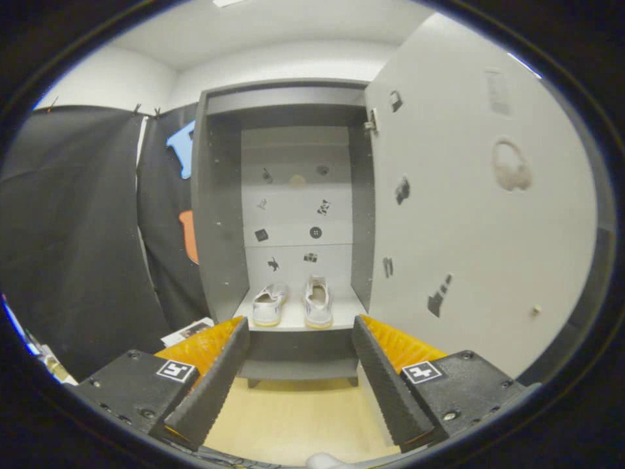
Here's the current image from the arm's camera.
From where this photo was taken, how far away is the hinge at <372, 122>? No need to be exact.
380 millimeters.
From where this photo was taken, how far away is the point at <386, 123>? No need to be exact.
323 millimeters.
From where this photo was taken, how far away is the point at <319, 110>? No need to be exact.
442 millimeters.
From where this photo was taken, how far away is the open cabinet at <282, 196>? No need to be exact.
640 millimeters.
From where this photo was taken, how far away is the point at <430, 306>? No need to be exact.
237 millimeters.
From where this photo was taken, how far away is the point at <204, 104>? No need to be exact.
350 millimeters.
